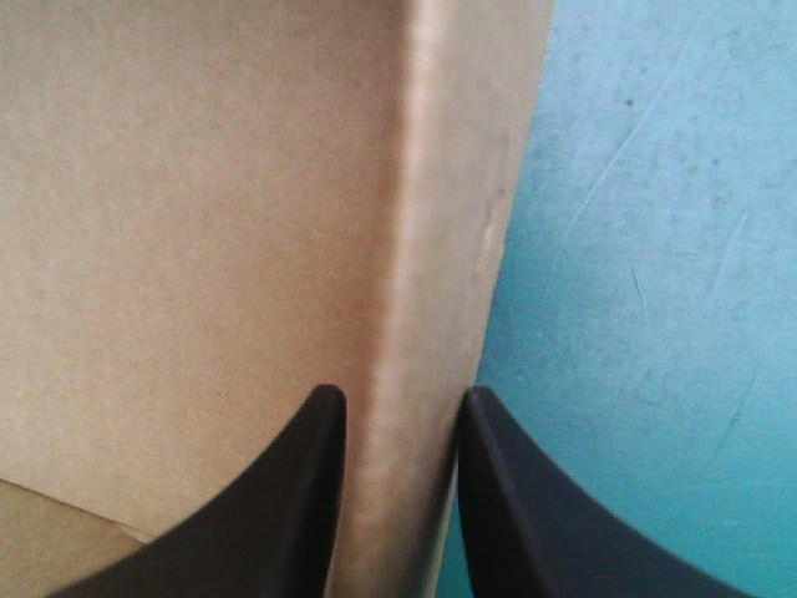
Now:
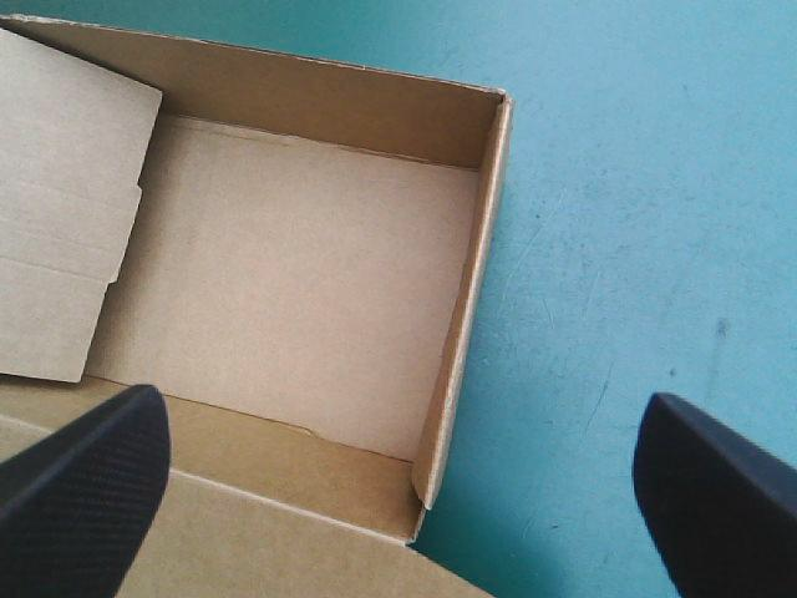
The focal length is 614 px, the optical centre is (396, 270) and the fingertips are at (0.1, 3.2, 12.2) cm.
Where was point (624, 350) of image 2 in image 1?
[776, 358]
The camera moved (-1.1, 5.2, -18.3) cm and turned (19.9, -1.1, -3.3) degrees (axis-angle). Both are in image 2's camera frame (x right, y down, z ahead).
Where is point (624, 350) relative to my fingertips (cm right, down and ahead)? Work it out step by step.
In image 1: (776, 358)
Lens distortion: small
With the camera's turn undone = (776, 358) rotated by (-19.9, 1.1, 3.3) degrees = (830, 627)
Parallax in y = 627 - 350 = 277 px
Pixels from centre = 627 - 270 = 357 px
Depth = (focal length × move down - pixels from centre × move ahead) / parallax = (614 × 5.2 - 357 × (-18.3)) / 277 = (3192.8 - (-6533.1)) / 277 = 9725.9 / 277 = 35.1 cm
Right of the camera = (x - centre x) × depth / focal length = (624 - 396) × 35.1 / 614 = 13.0 cm
Down from the camera = (y - centre y) × depth / focal length = (350 - 270) × 35.1 / 614 = 4.6 cm
Offset = (right, down, depth) - fingertips = (13.0, 4.6, 35.1) - (0.1, 3.2, 12.2) = (12.9, 1.4, 22.9) cm
If I closed now, would that point be between the fingertips? no
